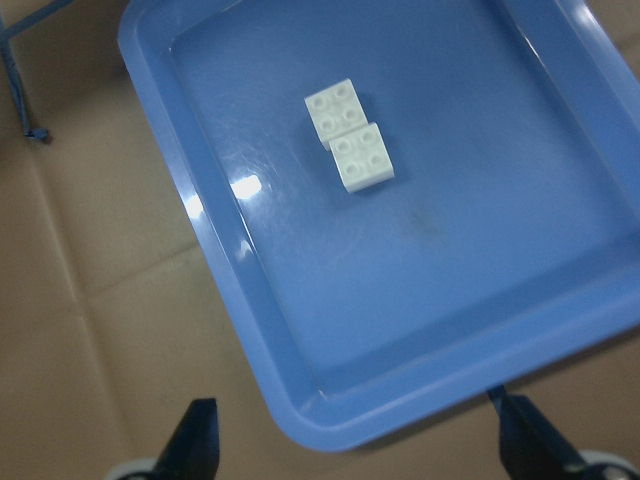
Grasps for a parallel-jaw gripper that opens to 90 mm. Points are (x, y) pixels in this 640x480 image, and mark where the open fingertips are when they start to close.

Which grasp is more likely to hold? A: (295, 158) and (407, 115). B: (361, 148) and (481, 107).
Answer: A

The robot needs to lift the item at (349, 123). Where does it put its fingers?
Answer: [[311, 159], [391, 120]]

